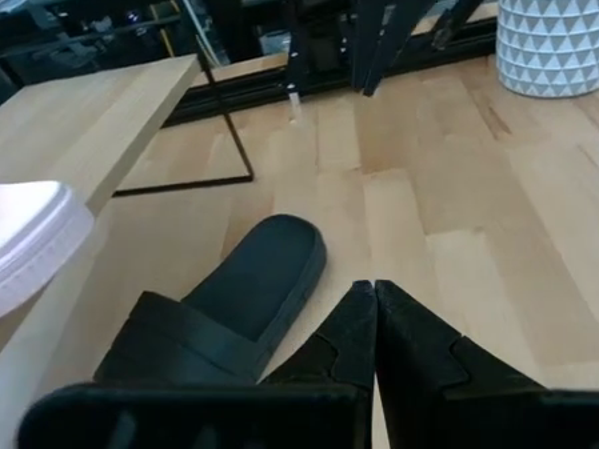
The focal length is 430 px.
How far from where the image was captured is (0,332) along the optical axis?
211 mm

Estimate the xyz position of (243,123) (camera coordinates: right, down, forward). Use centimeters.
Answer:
(-7.6, -14.0, 60.5)

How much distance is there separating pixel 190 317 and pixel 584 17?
440 mm

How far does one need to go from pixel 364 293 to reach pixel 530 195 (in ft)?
1.090

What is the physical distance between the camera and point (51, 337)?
0.409 meters

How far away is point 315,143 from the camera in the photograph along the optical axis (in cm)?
52.0

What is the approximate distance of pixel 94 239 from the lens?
1.653 ft

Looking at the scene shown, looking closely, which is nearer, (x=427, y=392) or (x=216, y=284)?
(x=427, y=392)

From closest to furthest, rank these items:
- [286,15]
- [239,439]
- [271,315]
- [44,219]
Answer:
[239,439], [44,219], [271,315], [286,15]

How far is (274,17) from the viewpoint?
850 millimetres

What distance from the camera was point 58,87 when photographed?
427 mm

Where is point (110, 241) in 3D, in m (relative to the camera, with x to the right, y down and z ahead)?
(-0.206, 0.019, 0.491)

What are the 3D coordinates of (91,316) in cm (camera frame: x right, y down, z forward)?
(-19.1, 8.5, 41.4)

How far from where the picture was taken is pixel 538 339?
10.78 inches

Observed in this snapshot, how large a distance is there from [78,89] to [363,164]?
0.920 feet

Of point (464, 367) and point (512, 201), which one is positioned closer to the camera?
point (464, 367)

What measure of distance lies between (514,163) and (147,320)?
34.8 cm

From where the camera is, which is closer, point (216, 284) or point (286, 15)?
point (216, 284)

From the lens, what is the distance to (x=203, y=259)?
0.428 meters

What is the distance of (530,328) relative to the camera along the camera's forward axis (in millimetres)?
281

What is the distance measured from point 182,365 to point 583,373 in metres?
0.249

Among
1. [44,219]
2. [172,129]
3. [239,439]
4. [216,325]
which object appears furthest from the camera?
[172,129]

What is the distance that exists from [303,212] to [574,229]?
24.1cm
